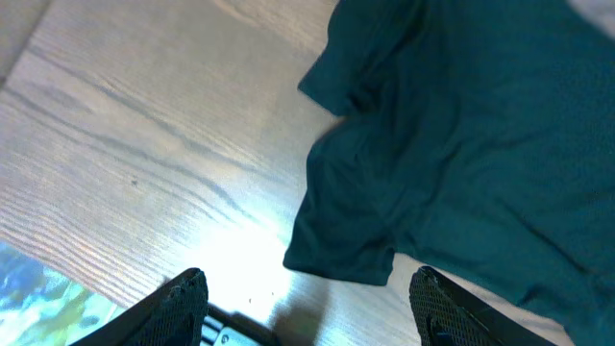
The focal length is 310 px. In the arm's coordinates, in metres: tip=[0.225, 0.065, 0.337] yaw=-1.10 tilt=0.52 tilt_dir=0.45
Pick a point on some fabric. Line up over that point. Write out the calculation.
Fabric: pixel (462, 168)
Spot straight below the gripper: (306, 214)
Offset right in the picture ≈ 0.219 m
Offset up in the picture ≈ 0.065 m
Picture right, in the arm's axes = (cos(yaw), sin(yaw)) = (cos(-1.10), sin(-1.10)) = (0.454, -0.891)
Picture up, in the arm's axes = (-sin(yaw), cos(yaw)) = (0.891, 0.454)
Move = offset right × picture right + offset up × picture up = 0.219 × (0.454, -0.891) + 0.065 × (0.891, 0.454) = (0.157, -0.166) m
Target = tip + move = (0.225, 0.065) + (0.157, -0.166) = (0.382, -0.101) m
Distance to move = √(0.157² + (-0.166)²) = 0.228 m
Lined up already (within 0.02 m)? 0.228 ≥ 0.02, so no
